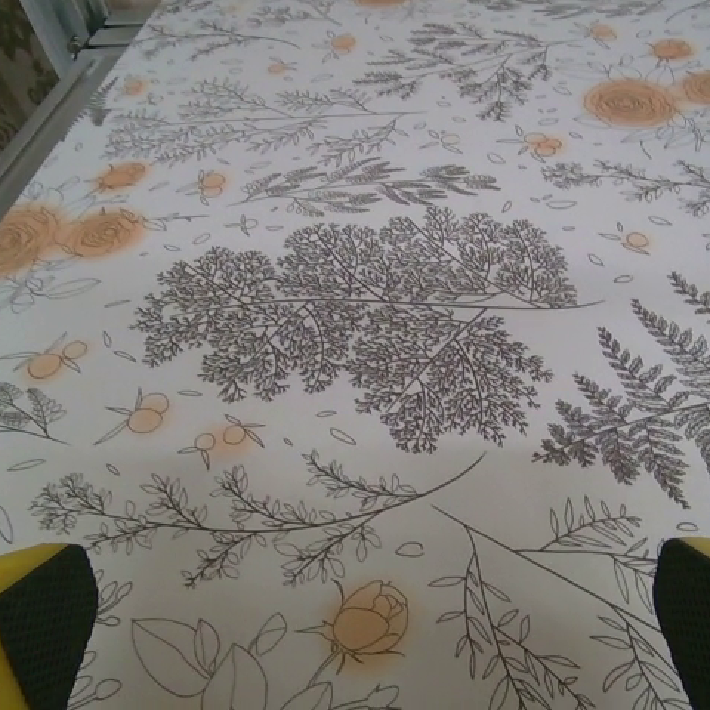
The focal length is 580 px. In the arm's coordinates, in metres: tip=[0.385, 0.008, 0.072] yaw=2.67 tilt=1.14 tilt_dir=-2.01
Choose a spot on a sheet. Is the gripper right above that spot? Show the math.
Sheet: at (388, 314)
Spot straight below the gripper: (389, 649)
Error right in the picture: about 0.003 m
Error up in the picture: about 0.106 m
Picture right, in the arm's axes = (cos(yaw), sin(yaw)) = (cos(2.67), sin(2.67)) = (-0.891, 0.454)
Picture up, in the arm's axes = (-sin(yaw), cos(yaw)) = (-0.454, -0.891)
Move = error right * picture right + error up * picture up = 0.003 * (-0.891, 0.454) + 0.106 * (-0.454, -0.891) = (-0.051, -0.093) m
New position = tip + move = (0.385, 0.008) + (-0.051, -0.093) = (0.334, -0.085) m
Distance to move = sqrt((-0.051)^2 + (-0.093)^2) = 0.106 m
Lined up (within 0.02 m)? 0.106 >= 0.02, so no
